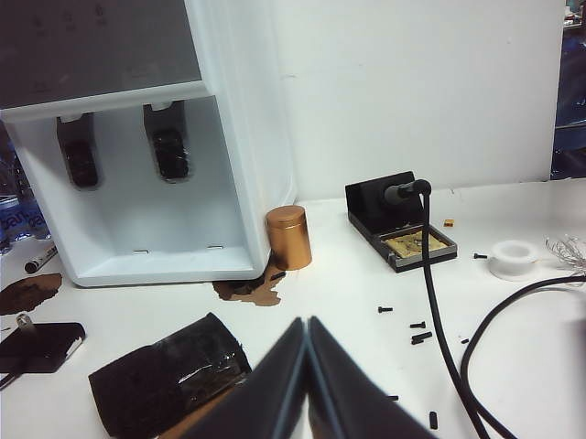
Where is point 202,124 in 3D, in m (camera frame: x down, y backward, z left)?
(-0.095, -0.423, 0.097)

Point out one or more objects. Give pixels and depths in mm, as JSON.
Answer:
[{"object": "drive", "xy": [23, 322], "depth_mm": 403}, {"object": "box", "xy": [37, 346], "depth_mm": 384}, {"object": "dark block", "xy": [169, 375], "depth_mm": 291}]

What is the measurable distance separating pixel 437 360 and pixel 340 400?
0.281 m

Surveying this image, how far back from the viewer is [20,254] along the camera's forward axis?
2.101ft

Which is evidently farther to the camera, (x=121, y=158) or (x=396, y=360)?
(x=121, y=158)

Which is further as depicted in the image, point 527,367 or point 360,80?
point 360,80

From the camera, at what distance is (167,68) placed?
0.363 meters

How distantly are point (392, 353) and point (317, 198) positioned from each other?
367mm

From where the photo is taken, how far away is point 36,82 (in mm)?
388

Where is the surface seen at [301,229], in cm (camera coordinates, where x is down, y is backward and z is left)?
(1.2, -46.2, -0.4)

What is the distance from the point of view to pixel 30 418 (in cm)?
33.1

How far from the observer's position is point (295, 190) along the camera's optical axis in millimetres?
640

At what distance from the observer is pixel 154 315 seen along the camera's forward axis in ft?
1.418

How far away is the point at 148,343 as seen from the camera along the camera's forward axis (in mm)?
393

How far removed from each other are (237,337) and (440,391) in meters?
0.178

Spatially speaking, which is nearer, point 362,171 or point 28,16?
point 28,16

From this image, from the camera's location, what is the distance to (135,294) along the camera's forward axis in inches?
18.73

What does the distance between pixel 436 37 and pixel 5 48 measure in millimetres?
478
